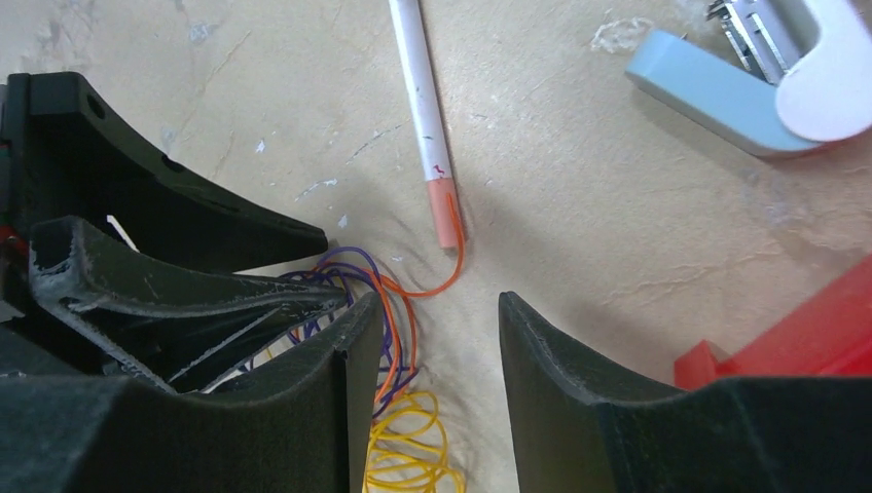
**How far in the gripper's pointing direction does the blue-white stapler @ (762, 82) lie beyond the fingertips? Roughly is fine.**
4 centimetres ahead.

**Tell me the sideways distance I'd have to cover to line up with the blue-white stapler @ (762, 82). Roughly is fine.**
Around 10 centimetres to the right.

